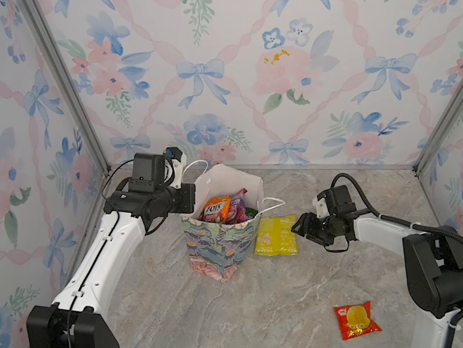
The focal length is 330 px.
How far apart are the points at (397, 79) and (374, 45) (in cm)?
14.5
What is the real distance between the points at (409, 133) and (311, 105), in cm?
37.2
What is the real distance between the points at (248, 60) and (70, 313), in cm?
80.3
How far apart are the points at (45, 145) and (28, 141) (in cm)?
7.3
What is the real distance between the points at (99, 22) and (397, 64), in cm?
83.8
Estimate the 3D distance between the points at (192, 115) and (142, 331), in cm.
67.5
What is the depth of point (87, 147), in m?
1.15
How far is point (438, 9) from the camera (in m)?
0.85
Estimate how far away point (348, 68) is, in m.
0.98
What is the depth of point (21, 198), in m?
0.80
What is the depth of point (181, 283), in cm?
94.3
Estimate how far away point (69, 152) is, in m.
1.05
